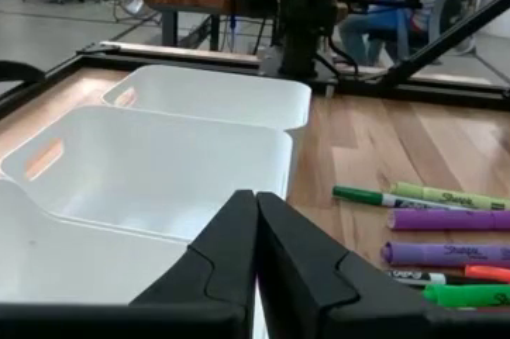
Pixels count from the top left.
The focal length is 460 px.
To place the purple marker near (x=420, y=253) at the teal marker near (x=345, y=193), would a person move it down or up in the picture?
A) up
B) down
A) up
Horizontally in the photo, is the path from the green marker near (x=454, y=296) to the teal marker near (x=345, y=193) to the right or to the left?
A) right
B) left
B) left
To get the green marker near (x=454, y=296) to the teal marker near (x=345, y=193), which way does it have to go in the frame: down or up?
A) up
B) down
A) up
State whether the gripper appears to the left or right of the purple marker near (x=420, y=253) in the photo.
A) right
B) left
B) left
